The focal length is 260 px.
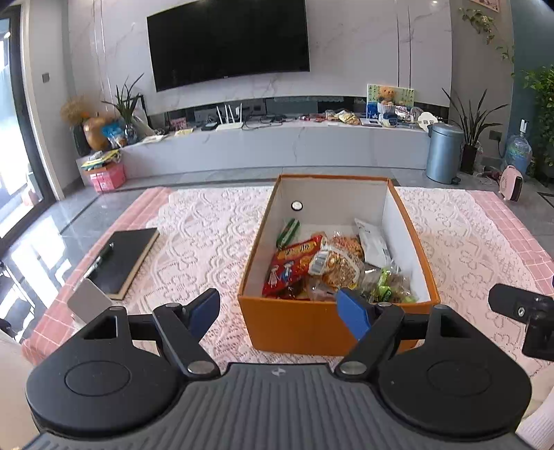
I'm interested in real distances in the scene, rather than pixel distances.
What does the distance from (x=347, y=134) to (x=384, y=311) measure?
1778mm

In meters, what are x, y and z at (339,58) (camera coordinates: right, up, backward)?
(0.448, 1.274, -1.543)

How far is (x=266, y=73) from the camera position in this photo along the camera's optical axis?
166.5cm

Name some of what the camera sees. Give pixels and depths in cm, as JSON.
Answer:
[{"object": "orange box", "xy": [312, 322], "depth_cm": 26.0}, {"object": "green stick", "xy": [288, 233], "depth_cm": 48.6}, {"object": "grey bin", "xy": [443, 152], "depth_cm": 143.7}, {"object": "black notebook", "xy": [121, 260], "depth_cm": 46.8}, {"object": "red packet", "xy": [291, 263], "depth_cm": 38.1}, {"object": "orange cracker bag", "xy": [341, 263], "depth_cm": 33.2}]

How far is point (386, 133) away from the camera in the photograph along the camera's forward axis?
1609 millimetres

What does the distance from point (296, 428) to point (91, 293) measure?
0.39 m

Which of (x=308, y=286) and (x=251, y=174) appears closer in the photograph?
(x=308, y=286)

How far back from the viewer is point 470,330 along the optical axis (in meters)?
0.07

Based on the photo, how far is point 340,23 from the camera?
4.479ft

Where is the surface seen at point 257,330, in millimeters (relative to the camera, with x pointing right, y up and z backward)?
(-24, -114, -287)

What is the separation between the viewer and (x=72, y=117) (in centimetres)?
168.0

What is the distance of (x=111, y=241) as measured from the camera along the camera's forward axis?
52.4cm

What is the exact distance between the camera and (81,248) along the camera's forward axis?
51.10 inches

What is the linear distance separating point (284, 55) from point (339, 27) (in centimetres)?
47.5

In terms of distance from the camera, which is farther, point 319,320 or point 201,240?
point 201,240

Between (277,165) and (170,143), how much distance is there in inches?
33.31

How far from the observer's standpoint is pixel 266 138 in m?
1.74

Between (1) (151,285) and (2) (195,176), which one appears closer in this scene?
(1) (151,285)
